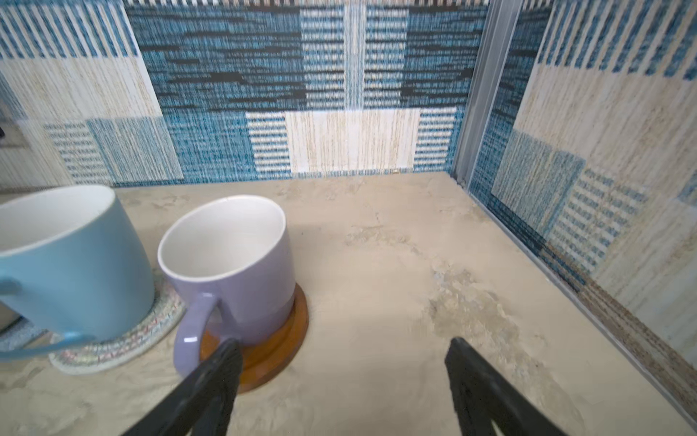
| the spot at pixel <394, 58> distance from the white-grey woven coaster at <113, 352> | 502 millimeters |
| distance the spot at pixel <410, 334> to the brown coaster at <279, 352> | 114 millimeters |
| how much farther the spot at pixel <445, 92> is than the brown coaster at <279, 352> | 258 millimeters |
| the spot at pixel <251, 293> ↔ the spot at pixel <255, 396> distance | 79 millimeters |
